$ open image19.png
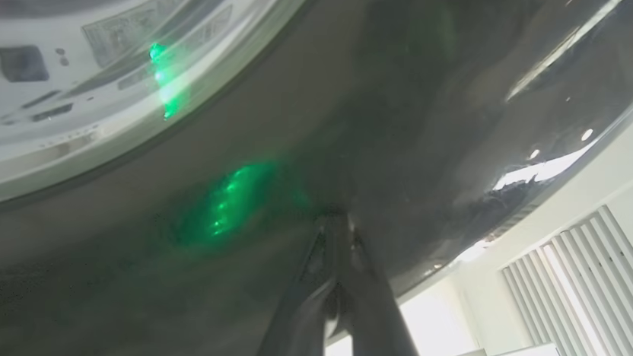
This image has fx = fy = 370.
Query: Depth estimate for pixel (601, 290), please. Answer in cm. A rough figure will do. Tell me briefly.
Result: About 189 cm from the camera.
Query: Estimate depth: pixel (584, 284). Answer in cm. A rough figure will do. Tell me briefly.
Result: It's 197 cm away.
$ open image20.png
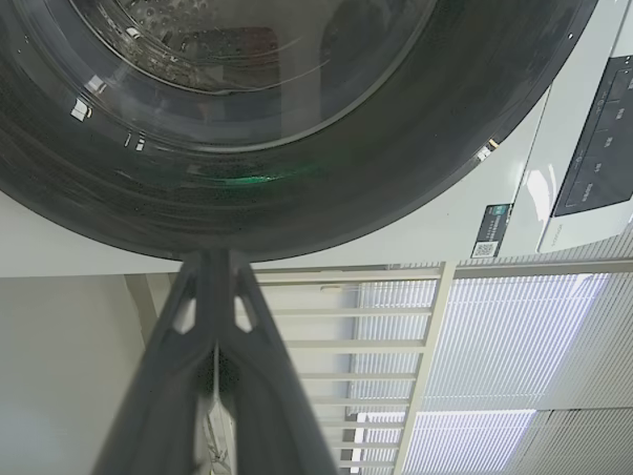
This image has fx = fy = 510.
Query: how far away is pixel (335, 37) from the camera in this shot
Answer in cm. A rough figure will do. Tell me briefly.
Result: It's 41 cm away.
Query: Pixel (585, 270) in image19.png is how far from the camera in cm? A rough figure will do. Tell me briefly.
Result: Close to 198 cm.
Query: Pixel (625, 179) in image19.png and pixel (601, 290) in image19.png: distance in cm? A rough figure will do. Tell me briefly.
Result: roughly 62 cm
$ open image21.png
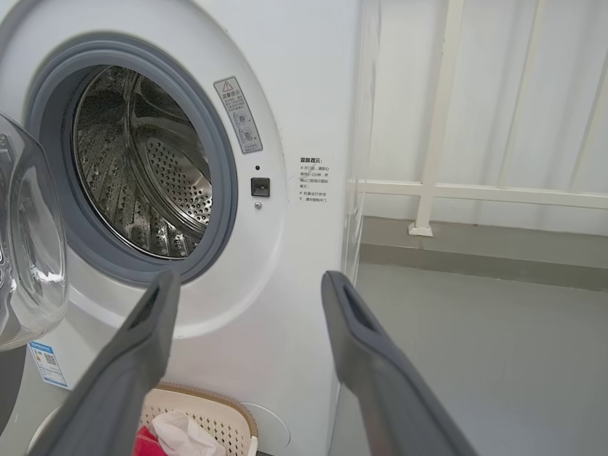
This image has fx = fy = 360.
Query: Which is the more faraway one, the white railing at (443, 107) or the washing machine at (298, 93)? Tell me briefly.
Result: Probably the white railing.
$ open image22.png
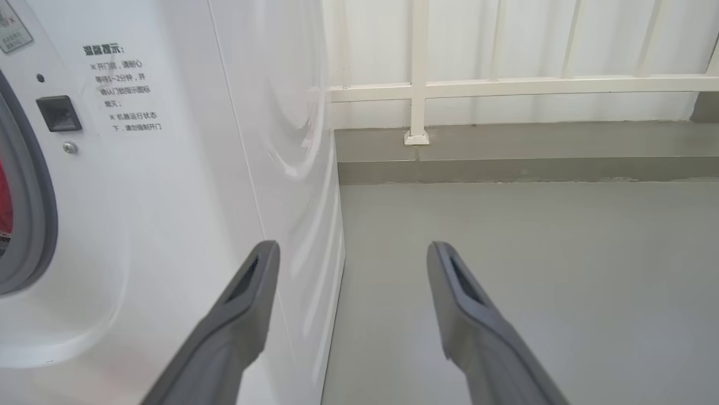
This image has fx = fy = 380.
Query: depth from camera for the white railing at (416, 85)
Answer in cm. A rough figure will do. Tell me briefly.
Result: It's roughly 109 cm from the lens.
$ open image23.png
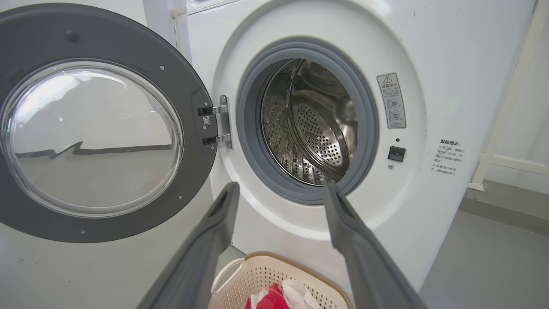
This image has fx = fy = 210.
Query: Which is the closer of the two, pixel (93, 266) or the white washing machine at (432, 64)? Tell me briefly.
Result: The white washing machine at (432, 64) is nearer.
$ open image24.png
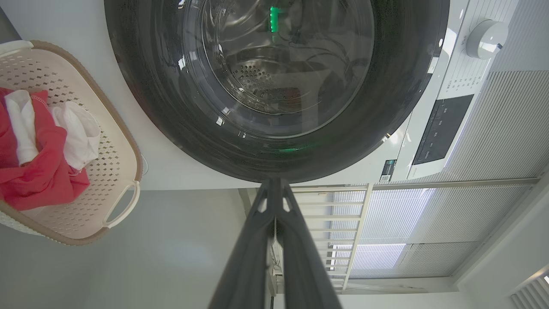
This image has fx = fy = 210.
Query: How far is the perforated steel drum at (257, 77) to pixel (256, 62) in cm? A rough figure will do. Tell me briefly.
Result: Somewhere around 3 cm.
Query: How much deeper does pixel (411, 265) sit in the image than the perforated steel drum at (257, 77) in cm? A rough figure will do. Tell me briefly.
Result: Around 201 cm, I think.
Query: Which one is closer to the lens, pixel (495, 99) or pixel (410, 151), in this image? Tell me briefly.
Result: Going with pixel (410, 151).
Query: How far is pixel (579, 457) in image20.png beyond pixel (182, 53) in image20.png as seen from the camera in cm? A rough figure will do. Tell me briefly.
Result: Estimated 231 cm.
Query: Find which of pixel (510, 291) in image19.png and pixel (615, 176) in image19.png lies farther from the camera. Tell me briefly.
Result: Farther: pixel (510, 291) in image19.png
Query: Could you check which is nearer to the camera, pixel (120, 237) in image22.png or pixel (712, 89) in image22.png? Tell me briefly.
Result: The closer one is pixel (120, 237) in image22.png.
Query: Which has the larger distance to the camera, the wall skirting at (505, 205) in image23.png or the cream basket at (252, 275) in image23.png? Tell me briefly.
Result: The wall skirting lies farther out.
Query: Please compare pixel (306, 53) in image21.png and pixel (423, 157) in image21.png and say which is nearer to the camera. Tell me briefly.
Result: It's pixel (306, 53) in image21.png.
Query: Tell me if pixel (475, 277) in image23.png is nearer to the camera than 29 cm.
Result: No.
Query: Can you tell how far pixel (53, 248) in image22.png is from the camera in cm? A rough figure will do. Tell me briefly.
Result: It's 28 cm away.
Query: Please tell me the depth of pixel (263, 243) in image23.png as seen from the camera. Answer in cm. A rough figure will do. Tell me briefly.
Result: 62 cm.
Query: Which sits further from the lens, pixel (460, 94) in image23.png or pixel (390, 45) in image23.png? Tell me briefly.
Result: Pixel (390, 45) in image23.png is the farther one.
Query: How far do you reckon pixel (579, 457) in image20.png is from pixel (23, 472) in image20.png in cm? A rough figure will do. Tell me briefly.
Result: My estimate is 259 cm.
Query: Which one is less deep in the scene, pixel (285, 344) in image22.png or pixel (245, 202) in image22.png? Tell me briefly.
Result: That would be pixel (245, 202) in image22.png.
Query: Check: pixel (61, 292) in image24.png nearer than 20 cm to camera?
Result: No.
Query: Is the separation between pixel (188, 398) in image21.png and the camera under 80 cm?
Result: Yes.
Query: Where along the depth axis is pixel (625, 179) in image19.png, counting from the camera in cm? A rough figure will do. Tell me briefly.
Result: About 184 cm from the camera.
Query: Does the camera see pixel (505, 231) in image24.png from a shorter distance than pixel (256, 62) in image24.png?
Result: No.
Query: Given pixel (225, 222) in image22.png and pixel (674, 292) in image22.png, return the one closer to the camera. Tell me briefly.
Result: It's pixel (225, 222) in image22.png.
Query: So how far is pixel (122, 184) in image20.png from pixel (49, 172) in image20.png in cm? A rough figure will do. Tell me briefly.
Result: It comes to 6 cm.
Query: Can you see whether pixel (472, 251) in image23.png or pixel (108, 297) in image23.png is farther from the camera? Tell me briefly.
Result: Farther: pixel (472, 251) in image23.png
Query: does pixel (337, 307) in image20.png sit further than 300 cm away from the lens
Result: No.
